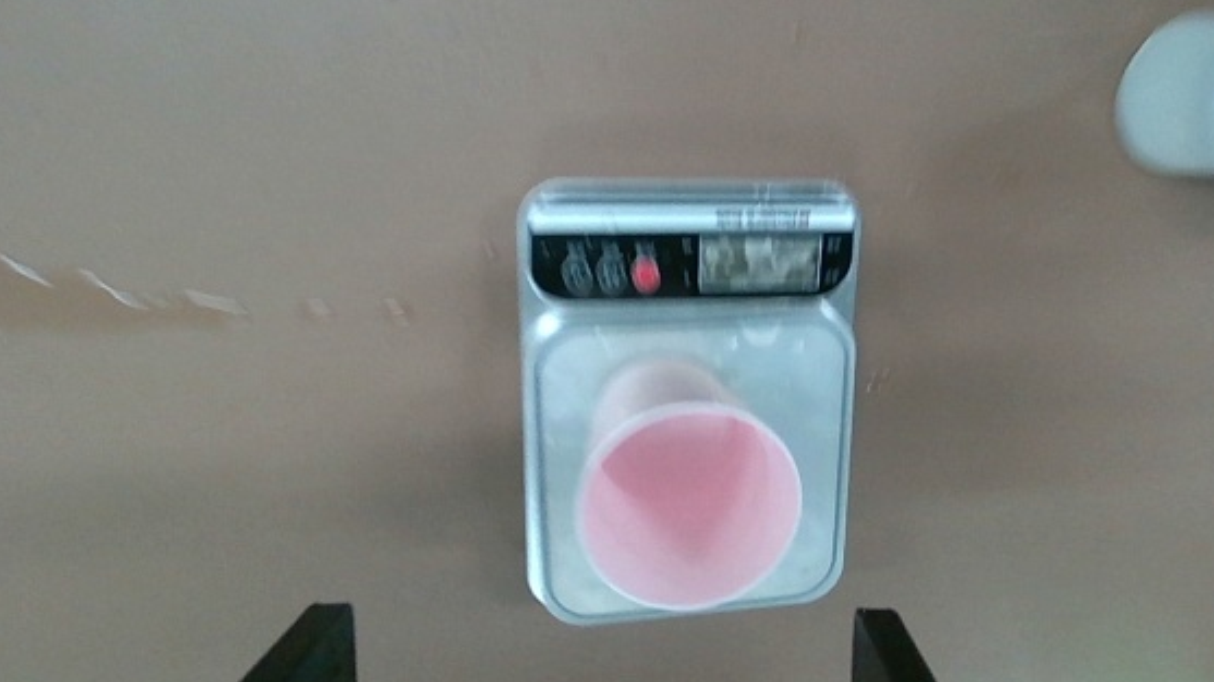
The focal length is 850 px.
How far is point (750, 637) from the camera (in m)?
0.452
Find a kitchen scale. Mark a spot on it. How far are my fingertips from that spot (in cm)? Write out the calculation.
Where the fingertips would meet: pixel (607, 627), depth ≈ 16.4 cm
Kitchen scale: pixel (689, 351), depth ≈ 36.0 cm
Ahead = object depth - fingertip depth = 36.0 - 16.4 = 19.6 cm
Right of the fingertips ≈ 2.3 cm
Down from the fingertips ≈ -4.4 cm
Distance = √(ahead² + right² + down²) = √(19.6² + 2.3² + (-4.4)²) = 20.2 cm
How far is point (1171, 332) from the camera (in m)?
0.437
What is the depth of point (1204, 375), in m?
0.448
